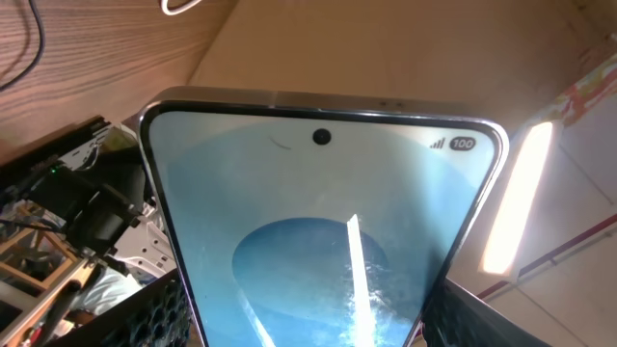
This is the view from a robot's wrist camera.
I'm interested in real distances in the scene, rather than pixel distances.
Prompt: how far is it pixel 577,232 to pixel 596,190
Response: 0.34 m.

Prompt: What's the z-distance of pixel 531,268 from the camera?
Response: 1.99 m.

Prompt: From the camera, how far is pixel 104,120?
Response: 0.56 m.

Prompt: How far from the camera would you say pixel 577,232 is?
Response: 1.97 m.

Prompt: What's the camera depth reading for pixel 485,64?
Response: 0.79 m.

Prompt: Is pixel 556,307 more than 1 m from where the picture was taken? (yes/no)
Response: Yes.

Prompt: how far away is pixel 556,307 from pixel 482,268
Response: 0.60 m.

